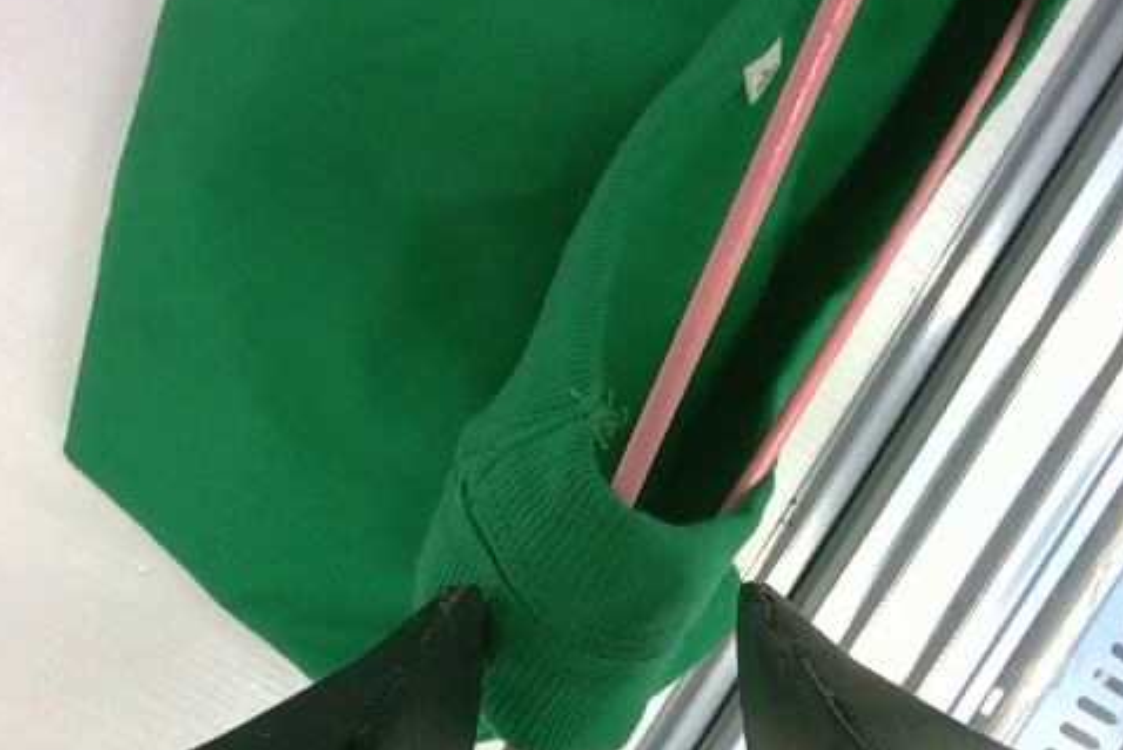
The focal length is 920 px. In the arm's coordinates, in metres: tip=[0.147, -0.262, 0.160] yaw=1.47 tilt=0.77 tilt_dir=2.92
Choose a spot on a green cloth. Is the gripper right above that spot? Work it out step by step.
Green cloth: pixel (435, 161)
Spot straight below the gripper: (607, 608)
Gap right in the image ~ -0.034 m
Gap up in the image ~ 0.097 m
Image right, in the arm's axes = (cos(yaw), sin(yaw)) = (cos(1.47), sin(1.47)) = (0.101, 0.995)
Image up, in the arm's axes = (-sin(yaw), cos(yaw)) = (-0.995, 0.101)
Move = gap right * image right + gap up * image up = -0.034 * (0.101, 0.995) + 0.097 * (-0.995, 0.101) = (-0.100, -0.024) m
New position = tip + move = (0.147, -0.262) + (-0.100, -0.024) = (0.047, -0.286) m
Distance to move = sqrt((-0.100)**2 + (-0.024)**2) = 0.103 m
Lined up (within 0.02 m)? 0.103 >= 0.02, so no
